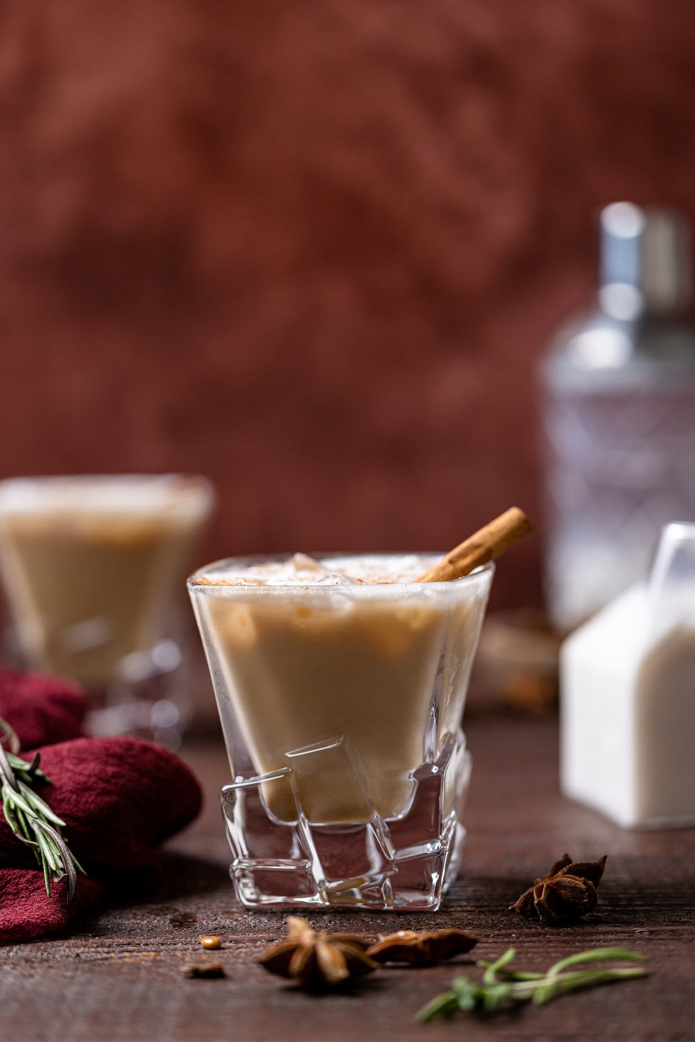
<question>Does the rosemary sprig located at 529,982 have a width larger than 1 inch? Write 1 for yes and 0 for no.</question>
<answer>0</answer>
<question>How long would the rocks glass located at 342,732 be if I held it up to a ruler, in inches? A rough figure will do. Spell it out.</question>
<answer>Four inches.</answer>
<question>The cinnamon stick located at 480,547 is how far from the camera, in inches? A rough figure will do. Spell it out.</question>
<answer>Twenty-one inches.</answer>
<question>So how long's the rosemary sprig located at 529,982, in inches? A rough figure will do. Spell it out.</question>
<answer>Two inches.</answer>
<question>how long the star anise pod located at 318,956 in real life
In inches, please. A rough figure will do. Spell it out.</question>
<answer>One inch.</answer>
